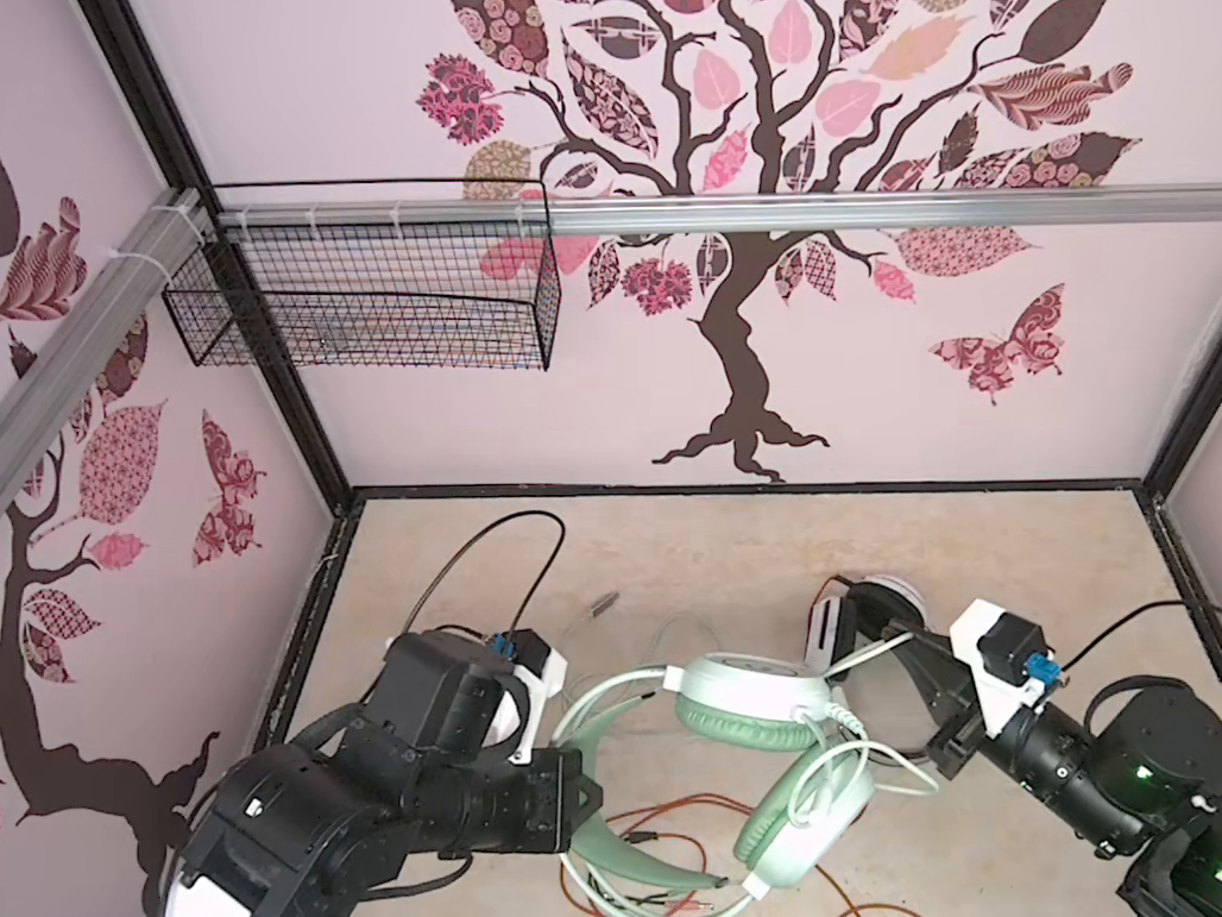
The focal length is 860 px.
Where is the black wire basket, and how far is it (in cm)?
(375, 275), 96.2 cm
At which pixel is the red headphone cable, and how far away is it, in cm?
(856, 916), 86.2 cm
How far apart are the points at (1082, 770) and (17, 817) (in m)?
0.816
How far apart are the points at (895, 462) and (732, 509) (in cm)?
25.1
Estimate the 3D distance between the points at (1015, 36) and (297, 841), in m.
0.905
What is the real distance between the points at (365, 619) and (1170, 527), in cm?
112.0
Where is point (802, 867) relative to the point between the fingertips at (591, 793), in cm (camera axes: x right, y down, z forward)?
14.7, 1.1, -13.0
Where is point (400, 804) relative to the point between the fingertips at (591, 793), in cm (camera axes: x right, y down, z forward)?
-7.1, -4.7, -20.3
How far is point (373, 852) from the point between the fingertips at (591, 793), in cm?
24.3
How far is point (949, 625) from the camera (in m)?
1.086
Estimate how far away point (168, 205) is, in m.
0.859
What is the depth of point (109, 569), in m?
0.808
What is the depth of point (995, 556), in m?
1.168
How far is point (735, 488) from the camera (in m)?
1.257
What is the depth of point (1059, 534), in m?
1.186
